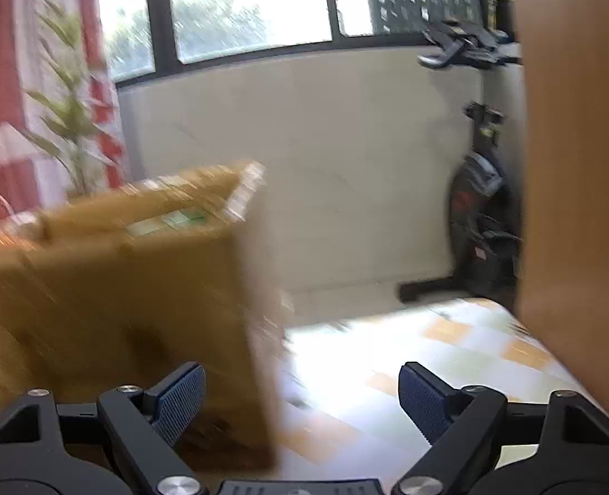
For this image, is the box seen at <109, 321> less than 20 cm away from the camera?
(A) Yes (B) No
B
distance camera the surface at <482, 86>
(A) 114.0 cm (B) 170.7 cm
A
Looking at this photo, what's the depth of the surface at <240, 46>?
(A) 344.1 cm (B) 159.7 cm
B
Does the surface at <45, 432> fall at a range of less than 4 cm from the camera?
(A) No (B) Yes
A
is the camera less than 400 cm away from the surface at <319, 296>
(A) Yes (B) No
A
How long would a straight line from the surface at <343, 436> to the box seen at <109, 321> be?
(A) 21.8 cm (B) 13.3 cm
A
How far away does the surface at <72, 47> sit from the point where this was shot?
(A) 112.4 cm (B) 75.8 cm
A
